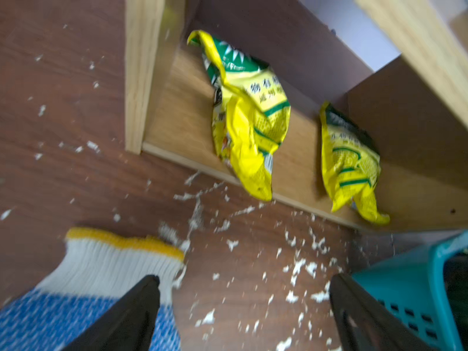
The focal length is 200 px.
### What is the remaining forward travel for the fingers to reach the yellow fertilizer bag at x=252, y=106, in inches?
4.0 in.

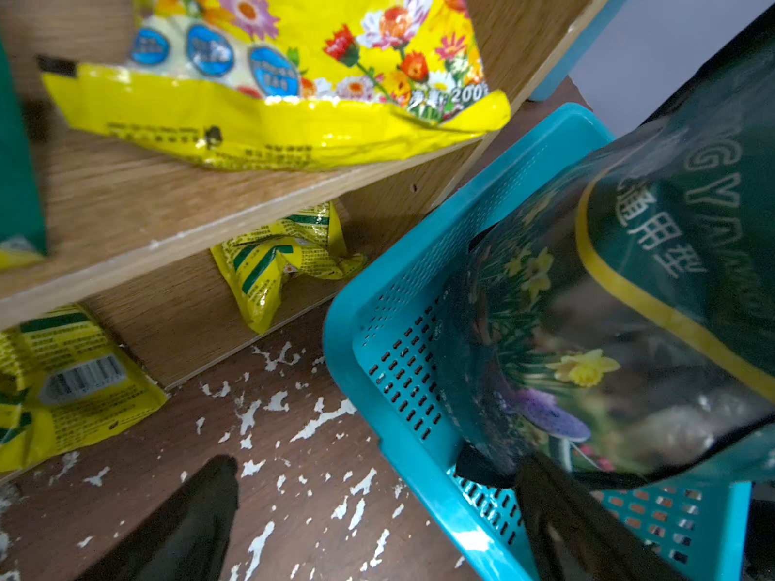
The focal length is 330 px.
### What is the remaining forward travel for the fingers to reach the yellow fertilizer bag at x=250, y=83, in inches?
0.9 in.

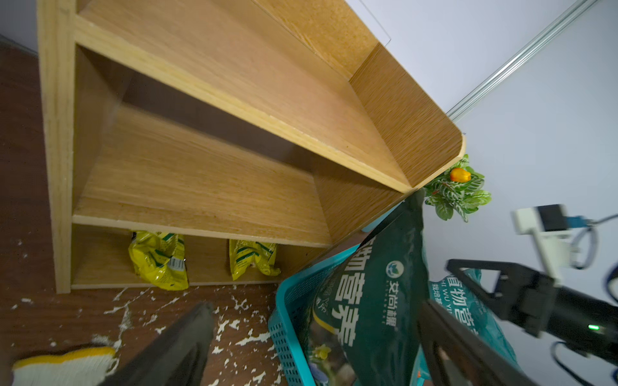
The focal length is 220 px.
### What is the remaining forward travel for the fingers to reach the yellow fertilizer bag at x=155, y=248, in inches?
6.3 in.

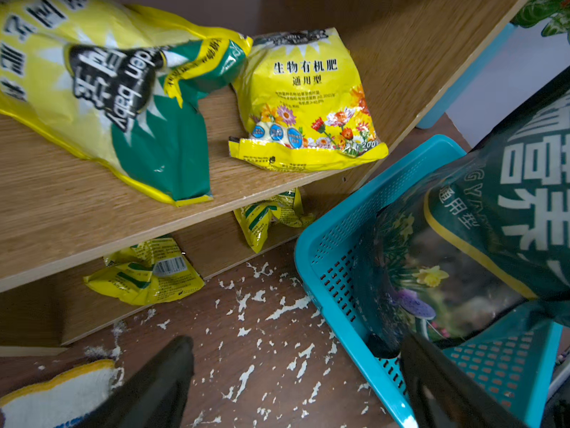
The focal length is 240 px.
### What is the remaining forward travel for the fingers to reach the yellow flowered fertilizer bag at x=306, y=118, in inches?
4.6 in.

